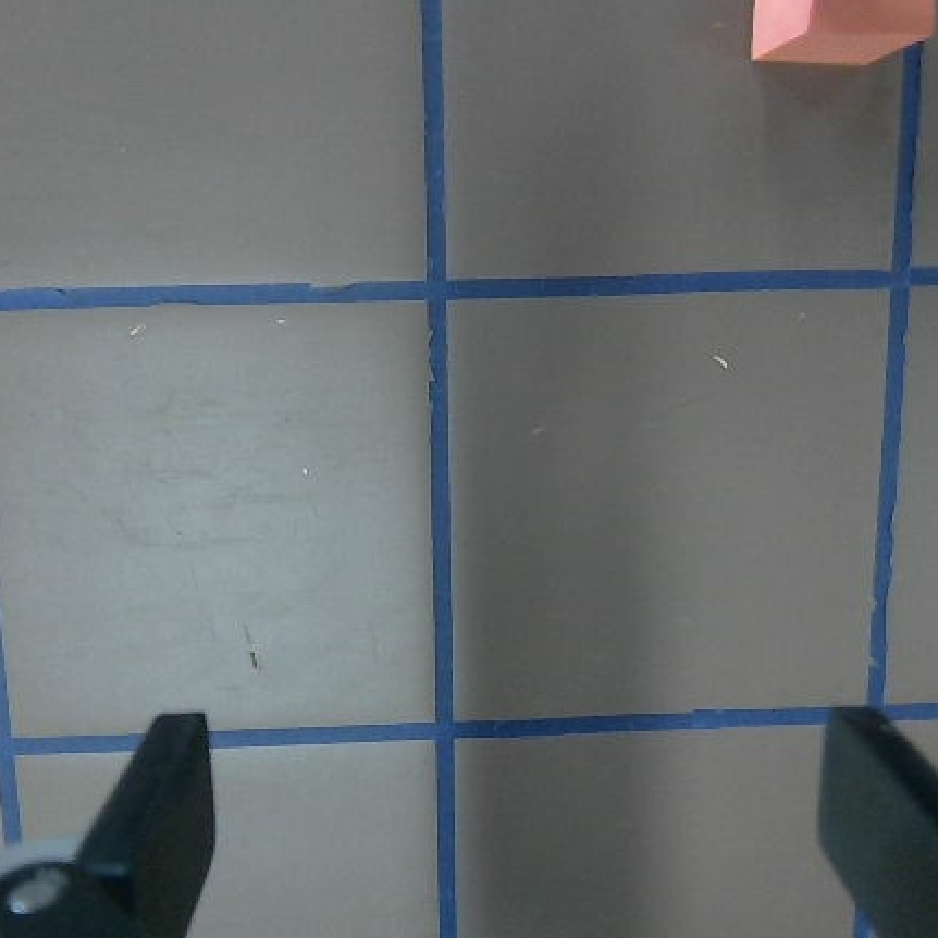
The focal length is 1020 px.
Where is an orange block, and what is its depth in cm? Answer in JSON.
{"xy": [838, 14], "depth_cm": 44.6}
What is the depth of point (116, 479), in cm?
53.4
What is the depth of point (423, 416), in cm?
53.4
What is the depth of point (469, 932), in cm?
58.7
